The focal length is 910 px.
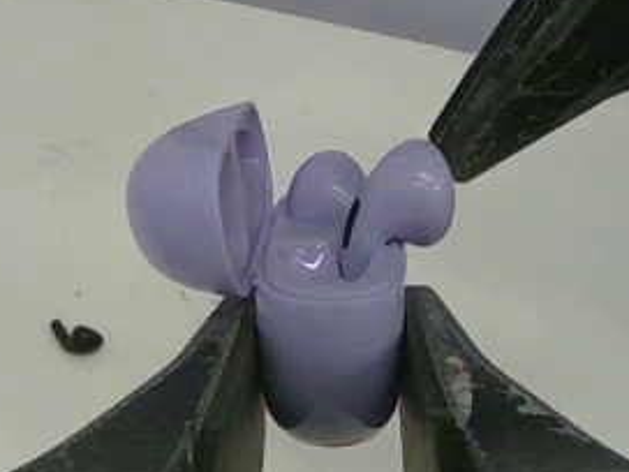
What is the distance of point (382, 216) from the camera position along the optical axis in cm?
12.8

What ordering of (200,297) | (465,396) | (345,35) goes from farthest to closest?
(345,35)
(200,297)
(465,396)

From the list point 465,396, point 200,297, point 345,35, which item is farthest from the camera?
point 345,35

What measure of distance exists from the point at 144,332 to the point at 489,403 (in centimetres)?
39.4

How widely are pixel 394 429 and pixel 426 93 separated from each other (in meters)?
0.330

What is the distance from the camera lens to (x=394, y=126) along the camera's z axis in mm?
643

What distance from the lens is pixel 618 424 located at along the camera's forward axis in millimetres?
426

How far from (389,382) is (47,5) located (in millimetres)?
766

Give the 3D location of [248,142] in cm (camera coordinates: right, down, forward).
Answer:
(-1.0, -1.4, 13.8)

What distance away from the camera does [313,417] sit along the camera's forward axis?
4.73 inches

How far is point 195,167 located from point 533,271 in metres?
0.422

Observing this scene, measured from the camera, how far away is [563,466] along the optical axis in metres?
0.079

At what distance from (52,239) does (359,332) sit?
0.451 m

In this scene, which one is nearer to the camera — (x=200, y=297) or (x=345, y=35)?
(x=200, y=297)

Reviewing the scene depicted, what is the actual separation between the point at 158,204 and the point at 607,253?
456 mm

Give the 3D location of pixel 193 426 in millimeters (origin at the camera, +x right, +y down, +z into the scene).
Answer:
(-12, 19, 91)

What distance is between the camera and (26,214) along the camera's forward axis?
55.6 cm

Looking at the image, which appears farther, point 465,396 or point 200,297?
point 200,297

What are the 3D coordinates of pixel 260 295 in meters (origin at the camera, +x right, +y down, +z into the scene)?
(-0.007, 0.007, 0.118)

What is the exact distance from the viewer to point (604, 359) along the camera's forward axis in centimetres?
46.0

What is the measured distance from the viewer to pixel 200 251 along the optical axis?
4.59 inches

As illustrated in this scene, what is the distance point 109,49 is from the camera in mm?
737

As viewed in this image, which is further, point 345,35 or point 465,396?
point 345,35
